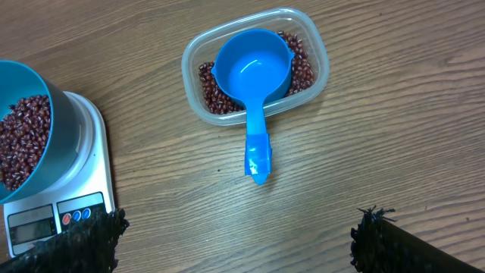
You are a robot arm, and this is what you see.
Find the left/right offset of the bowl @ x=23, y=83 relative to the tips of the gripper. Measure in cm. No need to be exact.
My estimate is 28 cm to the left.

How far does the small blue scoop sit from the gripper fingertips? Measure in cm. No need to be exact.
25 cm away.

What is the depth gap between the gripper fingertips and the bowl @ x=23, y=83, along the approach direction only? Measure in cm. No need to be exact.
24 cm along the approach axis.

